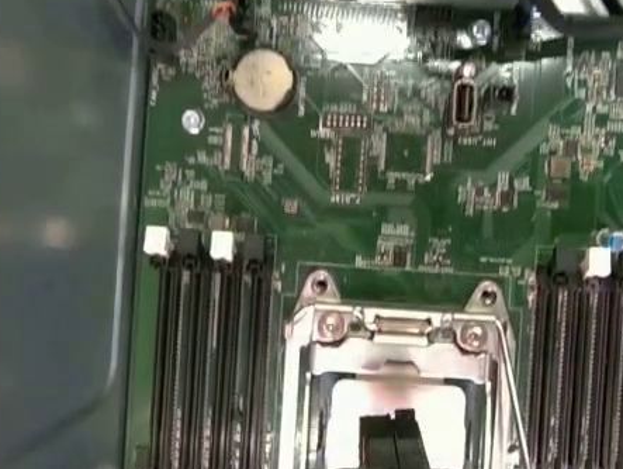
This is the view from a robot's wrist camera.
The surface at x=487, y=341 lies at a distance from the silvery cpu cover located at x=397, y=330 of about 3 centimetres.
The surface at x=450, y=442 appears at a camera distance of 18 centimetres.
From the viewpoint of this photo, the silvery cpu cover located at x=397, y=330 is 18 centimetres away.
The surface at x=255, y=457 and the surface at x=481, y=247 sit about 10 centimetres from each other.
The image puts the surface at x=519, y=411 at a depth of 18 centimetres.
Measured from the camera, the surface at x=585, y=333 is 18 centimetres away.
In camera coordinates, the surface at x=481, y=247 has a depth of 18 centimetres.
